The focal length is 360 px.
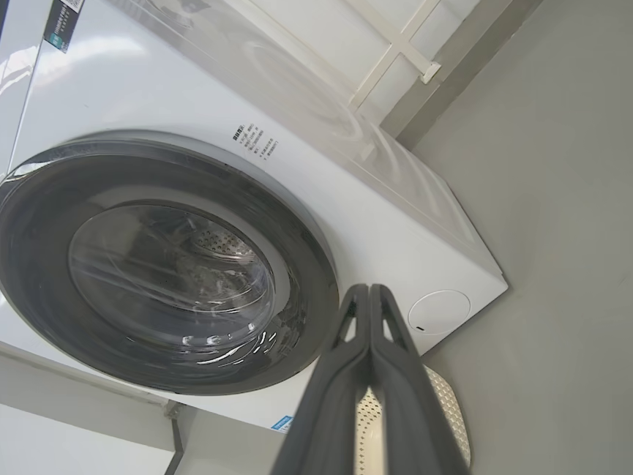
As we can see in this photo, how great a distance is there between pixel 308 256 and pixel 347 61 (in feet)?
2.968

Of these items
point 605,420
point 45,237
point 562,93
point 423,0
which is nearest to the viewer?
point 605,420

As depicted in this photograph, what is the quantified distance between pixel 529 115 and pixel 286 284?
0.656 m

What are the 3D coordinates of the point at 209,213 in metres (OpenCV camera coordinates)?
(-0.127, -0.028, 0.448)

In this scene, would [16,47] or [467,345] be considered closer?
[16,47]

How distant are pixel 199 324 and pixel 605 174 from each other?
0.681 meters

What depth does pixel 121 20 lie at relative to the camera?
0.361m

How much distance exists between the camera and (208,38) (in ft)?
1.505

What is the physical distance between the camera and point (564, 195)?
21.79 inches

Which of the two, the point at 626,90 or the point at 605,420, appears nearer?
the point at 605,420

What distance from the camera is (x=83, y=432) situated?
4.757ft

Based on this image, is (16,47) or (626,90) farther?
(626,90)

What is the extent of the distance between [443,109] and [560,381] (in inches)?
36.01

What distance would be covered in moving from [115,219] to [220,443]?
41.94 inches

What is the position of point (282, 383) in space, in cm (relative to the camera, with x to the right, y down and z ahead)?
(-6.1, 27.3, 67.8)

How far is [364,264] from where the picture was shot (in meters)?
0.522

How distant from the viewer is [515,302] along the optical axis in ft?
1.767

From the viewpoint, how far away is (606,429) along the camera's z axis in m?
0.350

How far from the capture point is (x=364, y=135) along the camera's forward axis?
2.040 ft

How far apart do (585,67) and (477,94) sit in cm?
35.3

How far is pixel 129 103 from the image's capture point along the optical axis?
1.327ft

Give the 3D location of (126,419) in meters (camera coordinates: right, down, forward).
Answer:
(-0.825, 0.797, 1.643)

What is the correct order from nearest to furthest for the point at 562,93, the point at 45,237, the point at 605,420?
the point at 605,420, the point at 45,237, the point at 562,93
